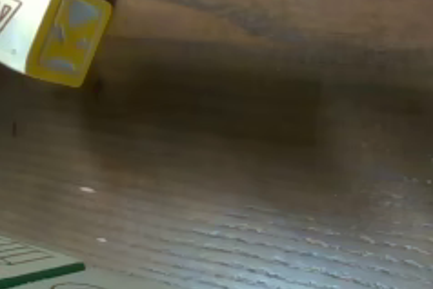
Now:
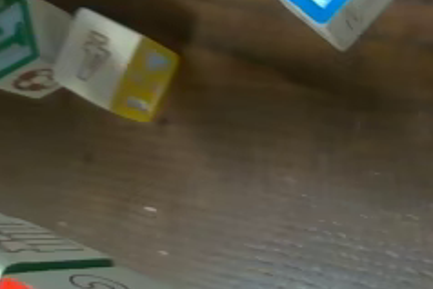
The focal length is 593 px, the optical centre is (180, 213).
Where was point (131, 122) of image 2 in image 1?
[61, 88]
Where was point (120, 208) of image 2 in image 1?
[53, 188]
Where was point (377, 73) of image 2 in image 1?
[347, 19]
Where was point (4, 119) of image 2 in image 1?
out of view
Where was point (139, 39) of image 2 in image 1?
out of view
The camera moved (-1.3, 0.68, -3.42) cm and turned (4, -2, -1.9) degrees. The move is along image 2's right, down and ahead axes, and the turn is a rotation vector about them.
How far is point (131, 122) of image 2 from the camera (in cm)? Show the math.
Same point in image 1: (61, 88)
Lens distortion: small
With the camera's turn undone = (61, 88) rotated by (-4, 2, 1.9) degrees = (87, 128)
Shift in x = 87 - 131 = -44 px
Pixels from centre = 87 - 180 = -93 px
Depth = (focal length * move right - pixels from centre * move ahead) / shift = (593 * (-1.3) - (-93) * (-3.42)) / (-44) = (-770.9 - 318.06) / (-44) = -1088.96 / (-44) = 24.7 cm
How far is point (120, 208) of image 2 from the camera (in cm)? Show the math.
Same point in image 1: (53, 188)
Lens distortion: small
With the camera's turn undone = (53, 188) rotated by (-4, 2, 1.9) degrees = (75, 226)
Shift in x = 75 - 120 = -45 px
Pixels from centre = 75 - 180 = -105 px
Depth = (focal length * move right - pixels from centre * move ahead) / shift = (593 * (-1.3) - (-105) * (-3.42)) / (-45) = (-770.9 - 359.1) / (-45) = -1130 / (-45) = 25.1 cm
